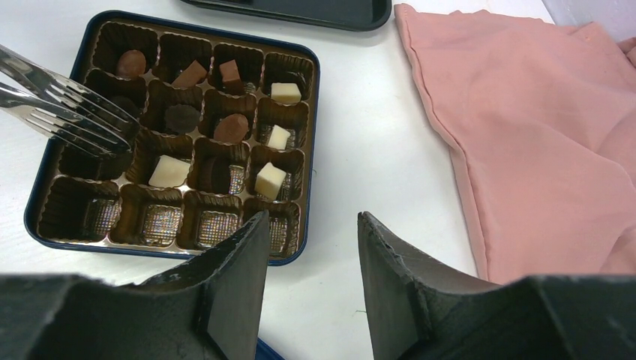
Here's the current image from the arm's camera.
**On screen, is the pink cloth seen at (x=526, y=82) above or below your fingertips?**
above

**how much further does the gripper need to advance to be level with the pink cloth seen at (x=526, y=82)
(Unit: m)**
0.222

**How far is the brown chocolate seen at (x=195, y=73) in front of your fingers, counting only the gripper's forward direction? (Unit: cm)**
17.1

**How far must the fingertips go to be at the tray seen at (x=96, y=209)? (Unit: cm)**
20.4

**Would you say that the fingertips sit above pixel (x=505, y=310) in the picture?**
yes

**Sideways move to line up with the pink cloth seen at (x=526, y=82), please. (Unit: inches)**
9.0 right

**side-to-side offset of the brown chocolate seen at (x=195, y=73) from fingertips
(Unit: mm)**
105 left

